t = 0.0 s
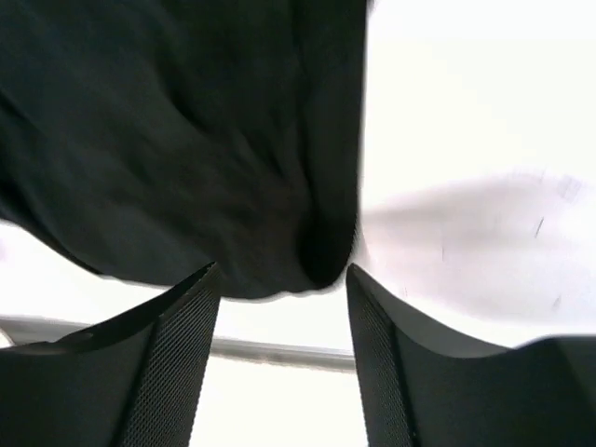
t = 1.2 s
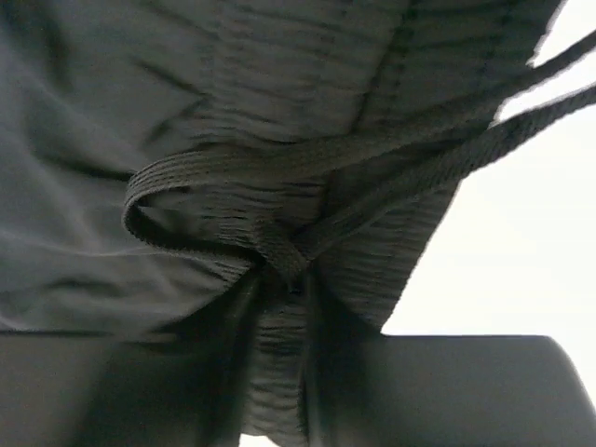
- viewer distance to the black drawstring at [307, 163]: 0.100 m
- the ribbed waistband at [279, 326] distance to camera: 0.130 m
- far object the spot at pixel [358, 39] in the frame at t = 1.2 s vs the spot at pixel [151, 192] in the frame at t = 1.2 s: the spot at pixel [151, 192] in the frame at t = 1.2 s
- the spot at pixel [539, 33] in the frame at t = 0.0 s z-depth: 0.156 m
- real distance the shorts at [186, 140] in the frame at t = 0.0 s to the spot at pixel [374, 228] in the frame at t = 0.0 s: 0.137 m
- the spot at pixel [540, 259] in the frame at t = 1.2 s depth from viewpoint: 0.126 m
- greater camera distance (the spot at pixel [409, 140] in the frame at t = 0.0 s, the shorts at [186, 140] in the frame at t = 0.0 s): the shorts at [186, 140] in the frame at t = 0.0 s
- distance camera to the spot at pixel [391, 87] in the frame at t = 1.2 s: 0.089 m
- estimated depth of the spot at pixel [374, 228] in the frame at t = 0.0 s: 0.237 m
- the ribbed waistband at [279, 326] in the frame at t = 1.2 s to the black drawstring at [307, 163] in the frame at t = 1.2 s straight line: 0.061 m
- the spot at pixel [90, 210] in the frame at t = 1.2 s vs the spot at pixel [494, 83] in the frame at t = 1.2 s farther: the spot at pixel [90, 210] in the frame at t = 1.2 s
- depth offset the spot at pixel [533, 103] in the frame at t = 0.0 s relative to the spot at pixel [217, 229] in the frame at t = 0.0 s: -0.101 m
